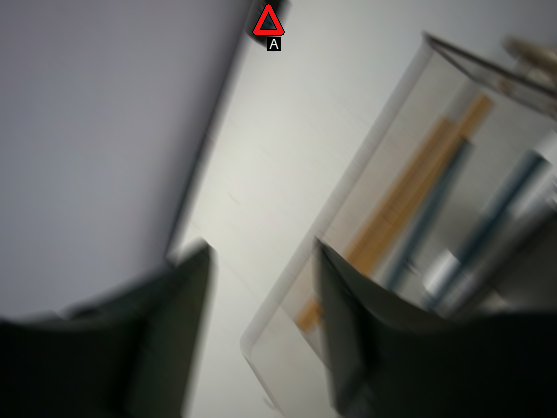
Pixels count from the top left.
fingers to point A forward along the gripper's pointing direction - 244mm
